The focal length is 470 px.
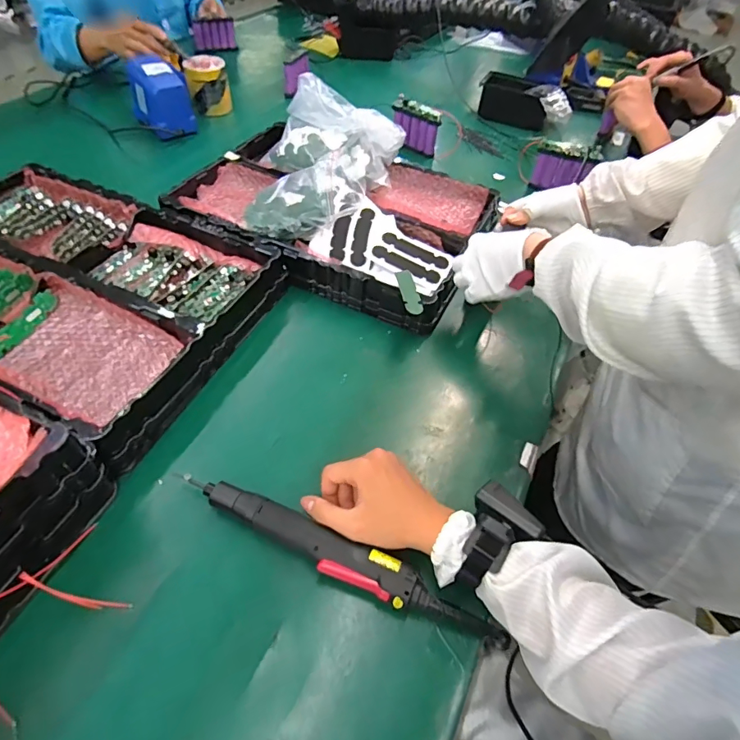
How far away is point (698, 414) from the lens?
46.6 centimetres

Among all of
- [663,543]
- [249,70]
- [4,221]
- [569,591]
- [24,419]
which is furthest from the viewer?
[249,70]

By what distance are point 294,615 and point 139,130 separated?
983 millimetres

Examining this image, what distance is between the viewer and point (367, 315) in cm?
67.0

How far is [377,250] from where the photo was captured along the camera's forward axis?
27.08 inches

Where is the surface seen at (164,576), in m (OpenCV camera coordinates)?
(-0.191, 0.192, 0.433)

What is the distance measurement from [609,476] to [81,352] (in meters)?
0.68

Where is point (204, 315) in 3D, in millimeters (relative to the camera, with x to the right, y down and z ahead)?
(-213, -70, 598)

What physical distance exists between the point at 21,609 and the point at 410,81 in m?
1.33

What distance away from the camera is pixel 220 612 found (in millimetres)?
415

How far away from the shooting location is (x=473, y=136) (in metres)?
1.04

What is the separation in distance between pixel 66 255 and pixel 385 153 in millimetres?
520

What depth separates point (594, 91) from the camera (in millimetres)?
1183

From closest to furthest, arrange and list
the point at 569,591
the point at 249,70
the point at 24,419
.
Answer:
the point at 569,591 → the point at 24,419 → the point at 249,70

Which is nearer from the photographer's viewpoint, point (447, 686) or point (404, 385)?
point (447, 686)

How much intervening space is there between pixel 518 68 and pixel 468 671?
1622 mm

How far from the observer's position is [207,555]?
1.459ft

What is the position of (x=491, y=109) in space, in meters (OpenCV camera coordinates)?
(0.282, -0.608, 1.086)

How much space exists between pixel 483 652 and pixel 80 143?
1131mm

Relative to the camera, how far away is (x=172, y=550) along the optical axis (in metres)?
0.45

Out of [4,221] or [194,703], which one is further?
[4,221]

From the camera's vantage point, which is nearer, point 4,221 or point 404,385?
point 404,385

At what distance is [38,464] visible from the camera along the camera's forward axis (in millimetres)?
382
